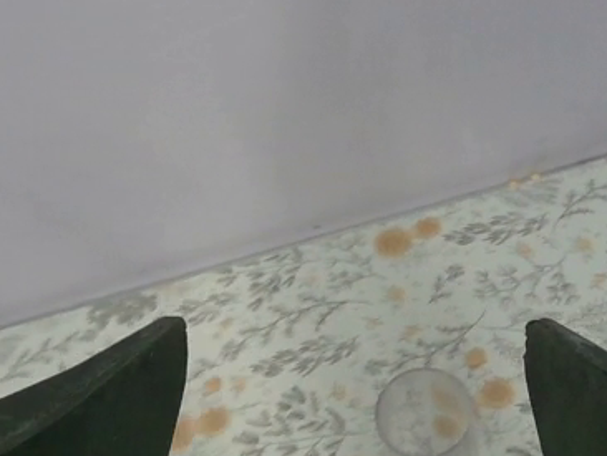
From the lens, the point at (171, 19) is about 52.3 cm away.
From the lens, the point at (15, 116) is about 56.8 cm away.
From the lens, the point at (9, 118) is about 56.8 cm away.
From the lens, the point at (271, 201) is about 68.4 cm away.
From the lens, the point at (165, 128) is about 59.7 cm away.
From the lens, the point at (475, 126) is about 65.0 cm away.
